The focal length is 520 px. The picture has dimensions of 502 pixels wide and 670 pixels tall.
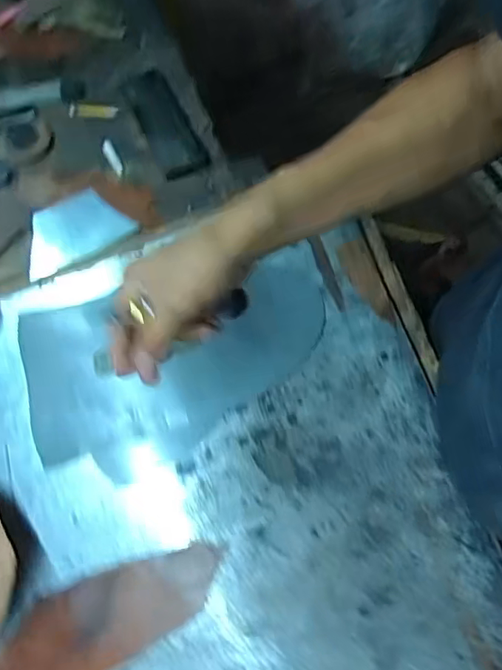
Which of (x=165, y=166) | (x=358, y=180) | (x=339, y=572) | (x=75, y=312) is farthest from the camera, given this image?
(x=165, y=166)

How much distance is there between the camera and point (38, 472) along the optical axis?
50.0cm

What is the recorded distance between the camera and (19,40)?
76.7cm

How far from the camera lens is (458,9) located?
1.60 m

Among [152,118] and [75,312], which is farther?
[152,118]

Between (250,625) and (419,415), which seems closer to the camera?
(250,625)

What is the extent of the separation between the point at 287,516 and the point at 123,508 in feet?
0.52

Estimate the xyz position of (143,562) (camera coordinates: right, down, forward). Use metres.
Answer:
(-0.100, 0.213, 0.465)

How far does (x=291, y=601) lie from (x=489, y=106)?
0.42m

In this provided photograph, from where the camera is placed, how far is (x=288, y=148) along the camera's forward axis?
1926mm

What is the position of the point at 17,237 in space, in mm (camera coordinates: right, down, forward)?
(-264, -106, 619)

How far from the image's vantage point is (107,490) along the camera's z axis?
489 mm

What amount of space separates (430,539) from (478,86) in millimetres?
362

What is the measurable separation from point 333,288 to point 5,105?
46.5 cm

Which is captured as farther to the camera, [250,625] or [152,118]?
[152,118]

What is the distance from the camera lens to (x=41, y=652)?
43.0cm

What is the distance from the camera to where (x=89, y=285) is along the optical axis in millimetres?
563

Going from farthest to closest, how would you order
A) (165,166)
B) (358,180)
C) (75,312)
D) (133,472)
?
1. (165,166)
2. (75,312)
3. (133,472)
4. (358,180)

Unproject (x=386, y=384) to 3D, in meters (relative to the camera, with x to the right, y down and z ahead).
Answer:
(0.131, 0.050, 0.502)

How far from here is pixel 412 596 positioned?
0.43 meters

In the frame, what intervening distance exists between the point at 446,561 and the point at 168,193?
0.49 m

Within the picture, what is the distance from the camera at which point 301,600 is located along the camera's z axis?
44.0cm

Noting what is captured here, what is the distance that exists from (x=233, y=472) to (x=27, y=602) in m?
0.22
